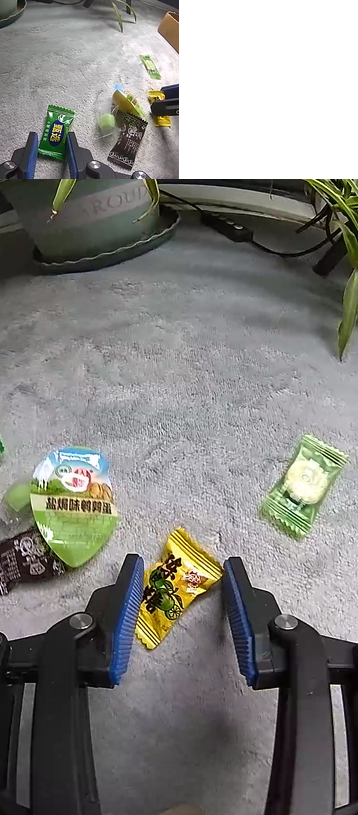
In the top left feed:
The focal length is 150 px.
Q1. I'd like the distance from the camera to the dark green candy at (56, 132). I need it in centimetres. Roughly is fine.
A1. Roughly 12 centimetres.

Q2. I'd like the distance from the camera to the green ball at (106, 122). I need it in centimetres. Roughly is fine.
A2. Roughly 14 centimetres.

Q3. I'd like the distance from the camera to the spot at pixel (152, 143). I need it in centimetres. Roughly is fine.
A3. Roughly 15 centimetres.

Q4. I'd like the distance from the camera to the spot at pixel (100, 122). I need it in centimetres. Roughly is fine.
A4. Roughly 14 centimetres.

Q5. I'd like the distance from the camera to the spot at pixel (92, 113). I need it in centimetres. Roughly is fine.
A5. Roughly 15 centimetres.

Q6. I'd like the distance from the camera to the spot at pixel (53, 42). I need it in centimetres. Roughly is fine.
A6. Roughly 20 centimetres.

